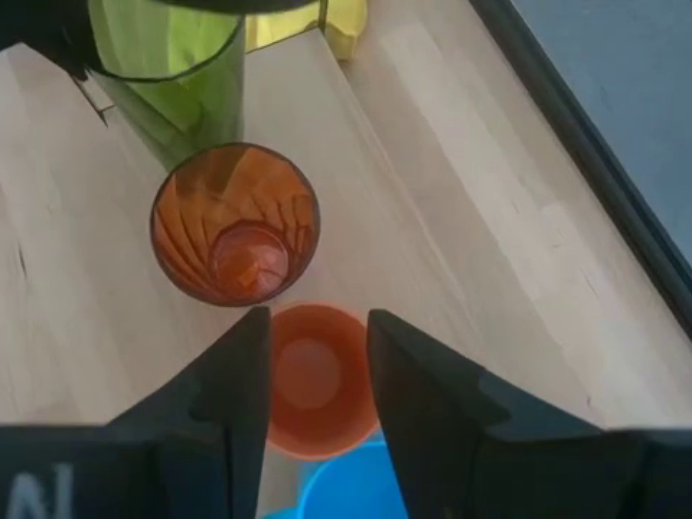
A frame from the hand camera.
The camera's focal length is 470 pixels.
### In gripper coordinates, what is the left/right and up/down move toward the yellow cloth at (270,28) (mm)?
Shift 19 millimetres to the left and 102 millimetres up.

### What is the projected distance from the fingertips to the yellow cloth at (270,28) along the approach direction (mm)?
Around 360 millimetres forward.

